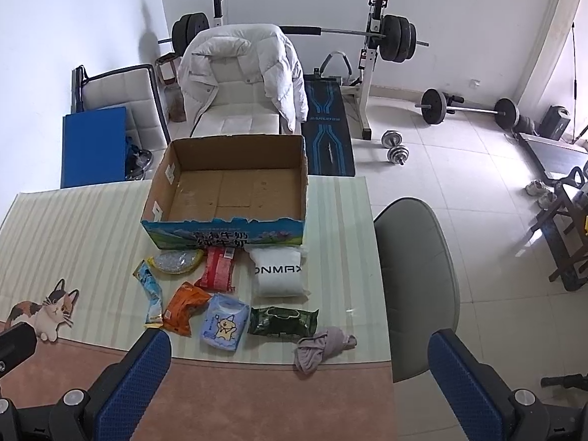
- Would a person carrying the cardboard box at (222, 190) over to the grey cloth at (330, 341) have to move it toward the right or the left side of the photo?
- Right
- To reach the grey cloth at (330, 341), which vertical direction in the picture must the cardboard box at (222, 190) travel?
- Down
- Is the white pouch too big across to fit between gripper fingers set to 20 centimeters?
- Nope
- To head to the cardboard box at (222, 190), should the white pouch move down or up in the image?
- Up
